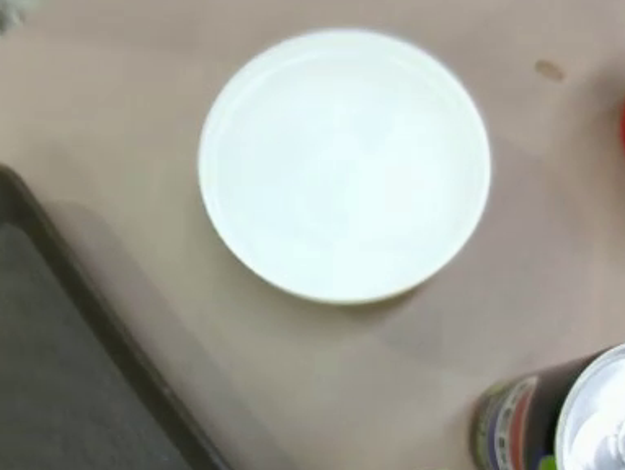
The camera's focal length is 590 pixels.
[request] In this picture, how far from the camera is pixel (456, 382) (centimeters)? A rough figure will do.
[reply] 24 cm
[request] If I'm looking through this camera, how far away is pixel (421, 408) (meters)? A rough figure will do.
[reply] 0.24 m
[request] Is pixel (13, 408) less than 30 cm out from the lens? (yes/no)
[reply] Yes
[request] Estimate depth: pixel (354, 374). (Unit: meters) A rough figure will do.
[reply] 0.25 m
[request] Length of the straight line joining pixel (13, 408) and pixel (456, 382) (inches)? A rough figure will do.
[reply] 8 in
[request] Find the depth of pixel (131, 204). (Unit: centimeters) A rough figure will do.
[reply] 26 cm
